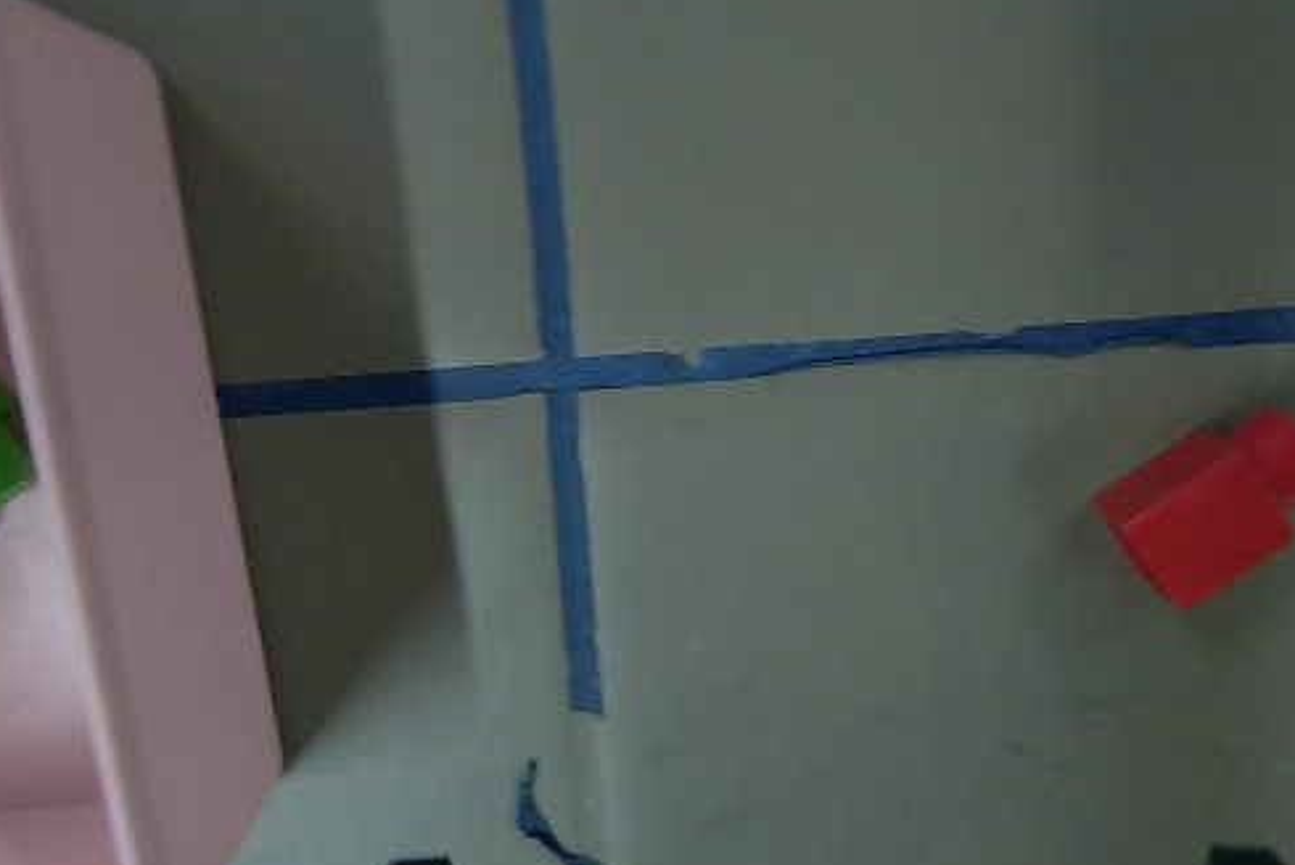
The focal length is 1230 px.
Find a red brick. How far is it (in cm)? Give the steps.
Position in the image: (1211, 509)
Edge pixels: (1184, 439), (1266, 562)
Apparent size = √((1266 - 1184)² + (562 - 439)²) = 148 px
Actual size ≈ 4.0 cm
Depth = focal length × actual size / apparent size = 1230 × 4.0 / 148 = 33.2 cm
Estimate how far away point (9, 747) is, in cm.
37.6
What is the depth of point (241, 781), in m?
0.34
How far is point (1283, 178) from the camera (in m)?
0.34
